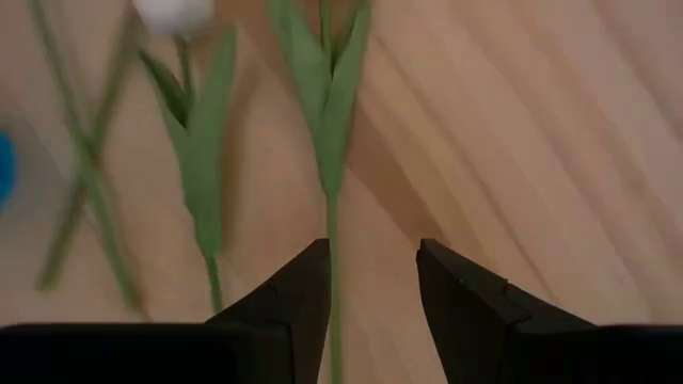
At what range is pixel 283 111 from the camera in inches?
6.35

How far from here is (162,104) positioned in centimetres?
15.5

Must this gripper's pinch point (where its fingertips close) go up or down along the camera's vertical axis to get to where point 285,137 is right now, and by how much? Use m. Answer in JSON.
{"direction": "up", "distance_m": 0.045}

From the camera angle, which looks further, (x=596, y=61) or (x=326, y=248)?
(x=596, y=61)

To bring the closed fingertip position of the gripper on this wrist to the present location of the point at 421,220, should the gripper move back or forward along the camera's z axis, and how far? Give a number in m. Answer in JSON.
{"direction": "forward", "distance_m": 0.052}

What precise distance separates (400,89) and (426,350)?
12.2cm

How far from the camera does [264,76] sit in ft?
0.529

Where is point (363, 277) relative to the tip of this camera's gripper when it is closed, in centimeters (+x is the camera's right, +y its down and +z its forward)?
(-0.2, 2.1, 5.3)

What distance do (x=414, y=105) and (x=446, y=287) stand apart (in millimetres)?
100

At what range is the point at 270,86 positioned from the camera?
0.529ft

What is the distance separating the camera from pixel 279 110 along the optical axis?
6.35 inches

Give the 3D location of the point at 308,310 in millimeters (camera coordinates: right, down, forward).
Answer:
(-7, 23, 68)

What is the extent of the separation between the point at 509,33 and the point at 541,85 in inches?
1.12

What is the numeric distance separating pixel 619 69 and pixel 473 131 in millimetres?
73

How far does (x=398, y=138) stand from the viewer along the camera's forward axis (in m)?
0.161

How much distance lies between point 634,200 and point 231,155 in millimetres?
189

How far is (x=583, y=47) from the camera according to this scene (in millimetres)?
158

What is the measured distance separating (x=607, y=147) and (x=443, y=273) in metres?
0.129

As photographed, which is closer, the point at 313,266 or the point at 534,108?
the point at 313,266

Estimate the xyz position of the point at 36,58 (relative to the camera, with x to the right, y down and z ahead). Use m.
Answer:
(-0.146, -0.064, 0.163)

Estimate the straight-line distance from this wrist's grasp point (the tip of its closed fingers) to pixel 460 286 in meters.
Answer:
0.037

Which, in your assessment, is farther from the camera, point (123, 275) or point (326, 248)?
point (123, 275)

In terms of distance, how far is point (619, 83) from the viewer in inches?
6.23

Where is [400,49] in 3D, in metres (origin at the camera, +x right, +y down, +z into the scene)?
(0.026, -0.067, 0.160)

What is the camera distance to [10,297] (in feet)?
0.541
